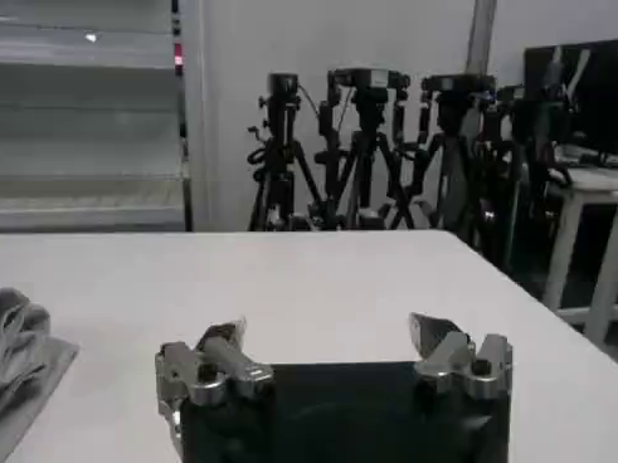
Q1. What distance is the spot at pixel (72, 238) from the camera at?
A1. Maybe 672 millimetres.

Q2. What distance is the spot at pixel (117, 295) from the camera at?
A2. Maybe 499 millimetres.

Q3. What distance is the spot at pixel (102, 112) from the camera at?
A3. Maybe 1310 millimetres.

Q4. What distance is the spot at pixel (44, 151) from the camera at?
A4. Maybe 1316 millimetres.

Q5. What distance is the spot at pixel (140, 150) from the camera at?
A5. Maybe 1358 millimetres.

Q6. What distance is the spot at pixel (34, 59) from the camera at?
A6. Maybe 920 millimetres.

